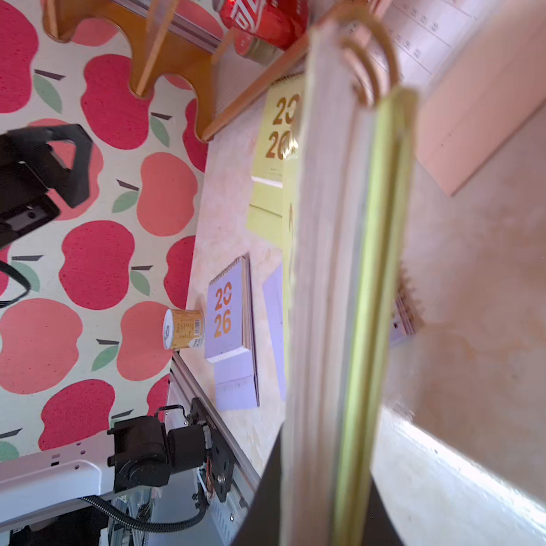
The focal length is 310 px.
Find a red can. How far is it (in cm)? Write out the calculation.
Pixel: (272, 19)
Endpoints: (224, 24), (307, 24)
Size in the image = 307 - 224 = 83 px
Actual size ≈ 10.5 cm
Depth = focal length * actual size / size in the image = 310 * 10.5 / 83 = 39.2 cm
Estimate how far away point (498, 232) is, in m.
0.203
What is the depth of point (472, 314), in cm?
21.0
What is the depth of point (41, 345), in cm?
64.6
